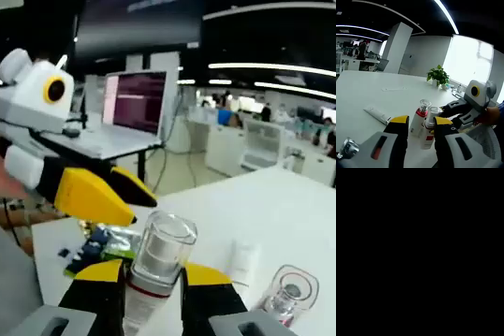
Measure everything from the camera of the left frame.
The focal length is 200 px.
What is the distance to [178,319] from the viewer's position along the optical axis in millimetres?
215

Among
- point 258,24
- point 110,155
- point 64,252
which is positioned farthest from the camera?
point 258,24

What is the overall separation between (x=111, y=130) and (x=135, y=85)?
19.6 cm

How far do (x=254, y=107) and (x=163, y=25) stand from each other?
481.8cm

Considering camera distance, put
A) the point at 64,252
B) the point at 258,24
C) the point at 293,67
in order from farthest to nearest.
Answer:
the point at 293,67 > the point at 258,24 > the point at 64,252

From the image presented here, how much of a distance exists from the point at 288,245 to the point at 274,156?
1630 millimetres

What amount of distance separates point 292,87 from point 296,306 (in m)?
5.816

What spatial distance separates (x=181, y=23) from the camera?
1.473 ft

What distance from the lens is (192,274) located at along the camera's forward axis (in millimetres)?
88

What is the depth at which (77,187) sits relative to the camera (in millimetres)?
103

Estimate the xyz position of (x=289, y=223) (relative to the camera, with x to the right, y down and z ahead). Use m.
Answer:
(0.348, 0.154, 0.473)

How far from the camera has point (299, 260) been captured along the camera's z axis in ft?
1.071

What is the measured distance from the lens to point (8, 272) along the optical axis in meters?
0.187

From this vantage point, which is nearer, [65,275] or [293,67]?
[65,275]

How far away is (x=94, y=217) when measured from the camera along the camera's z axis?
10.5cm

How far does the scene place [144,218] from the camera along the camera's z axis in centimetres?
45.8

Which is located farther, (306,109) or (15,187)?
(306,109)

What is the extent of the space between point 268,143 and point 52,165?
6.747ft

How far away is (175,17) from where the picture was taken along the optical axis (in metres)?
0.453

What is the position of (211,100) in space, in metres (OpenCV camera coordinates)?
(1.113, -1.682, 4.688)

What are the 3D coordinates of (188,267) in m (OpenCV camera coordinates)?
(0.012, 0.053, 0.096)

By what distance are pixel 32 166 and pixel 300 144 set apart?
301.1cm

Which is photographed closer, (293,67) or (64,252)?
(64,252)
